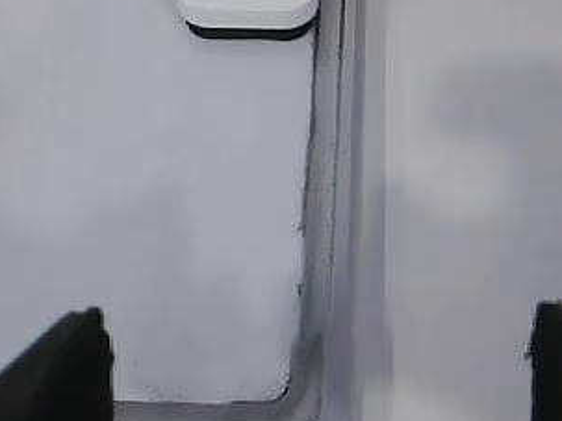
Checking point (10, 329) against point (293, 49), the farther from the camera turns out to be point (293, 49).
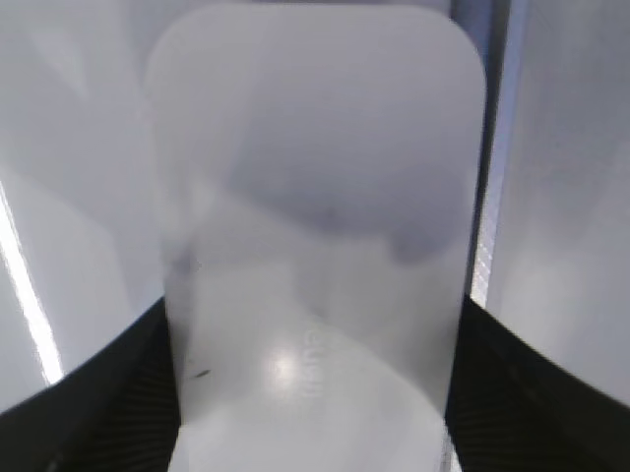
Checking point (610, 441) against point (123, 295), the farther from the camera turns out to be point (123, 295).
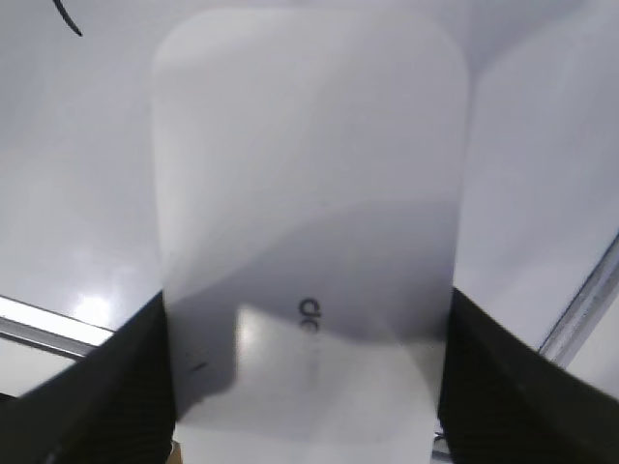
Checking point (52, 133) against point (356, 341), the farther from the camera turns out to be point (52, 133).
